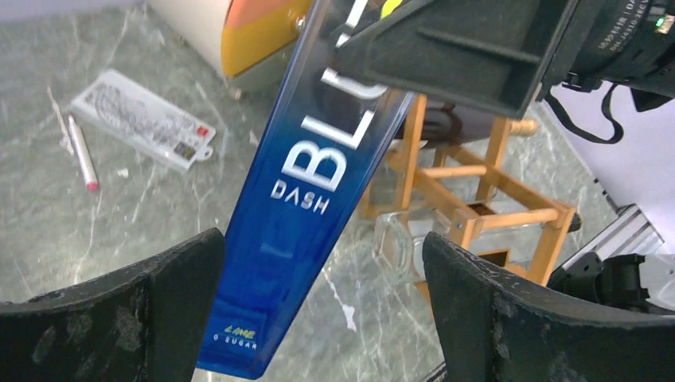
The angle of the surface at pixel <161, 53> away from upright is 90 deg.
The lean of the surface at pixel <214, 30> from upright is 8 deg.
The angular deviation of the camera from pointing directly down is 26 deg.
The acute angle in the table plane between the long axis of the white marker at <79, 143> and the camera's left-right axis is 63 deg.
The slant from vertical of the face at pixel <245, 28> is 1 deg.
